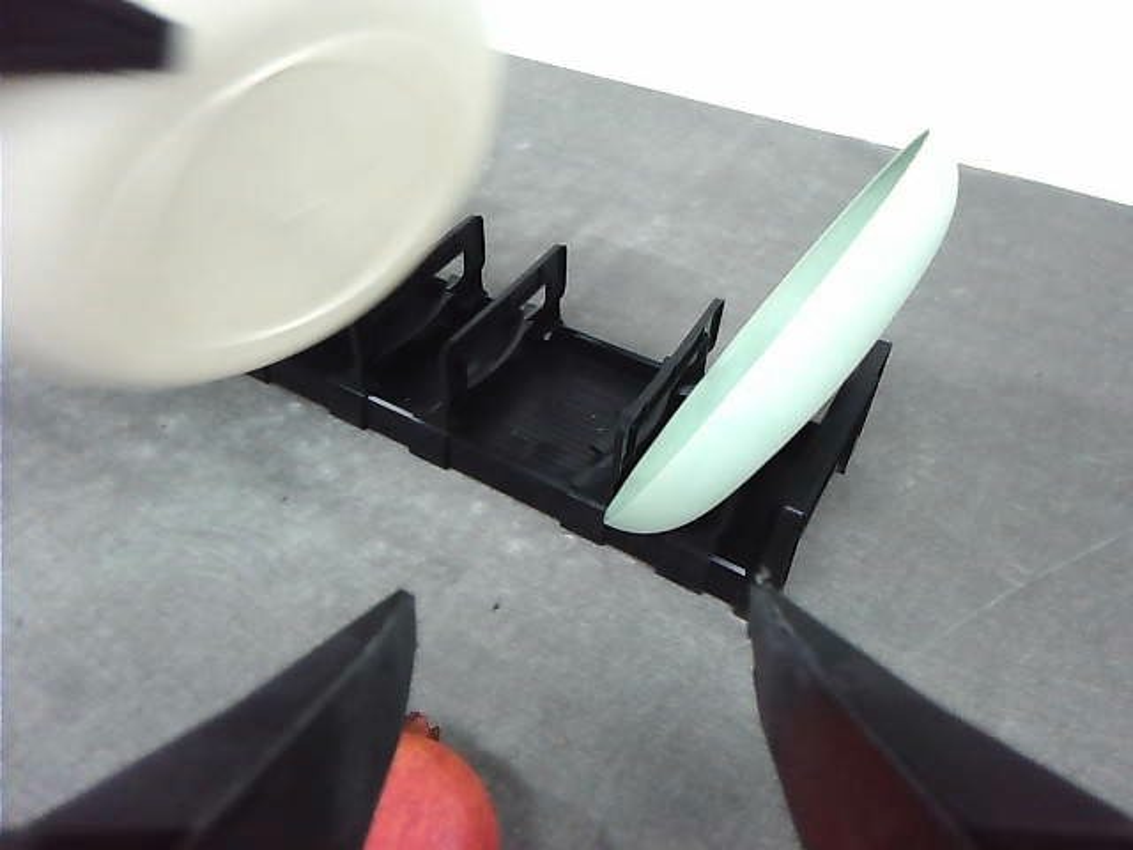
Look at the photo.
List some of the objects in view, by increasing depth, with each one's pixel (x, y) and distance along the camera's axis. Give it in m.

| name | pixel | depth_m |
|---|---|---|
| red pomegranate | [431, 797] | 0.235 |
| black dish rack | [546, 413] | 0.433 |

